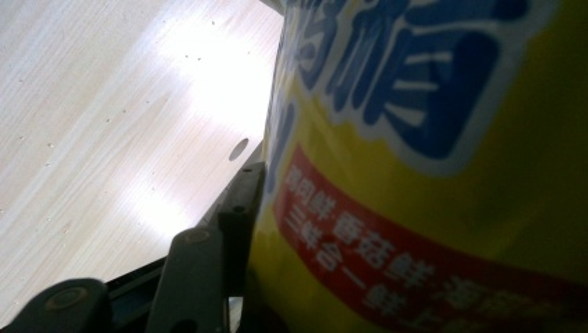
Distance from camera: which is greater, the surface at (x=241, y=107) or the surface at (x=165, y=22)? The surface at (x=241, y=107)
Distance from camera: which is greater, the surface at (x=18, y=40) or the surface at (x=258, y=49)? The surface at (x=258, y=49)
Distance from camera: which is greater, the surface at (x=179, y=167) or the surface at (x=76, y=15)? The surface at (x=179, y=167)
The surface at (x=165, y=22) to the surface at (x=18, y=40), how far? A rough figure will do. Roughly 8 cm
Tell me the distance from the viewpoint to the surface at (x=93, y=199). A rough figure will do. Roughly 24 cm
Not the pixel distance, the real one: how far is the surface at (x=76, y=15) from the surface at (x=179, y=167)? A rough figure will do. Roughly 19 cm
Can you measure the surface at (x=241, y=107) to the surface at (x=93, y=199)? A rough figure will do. Roughly 17 cm
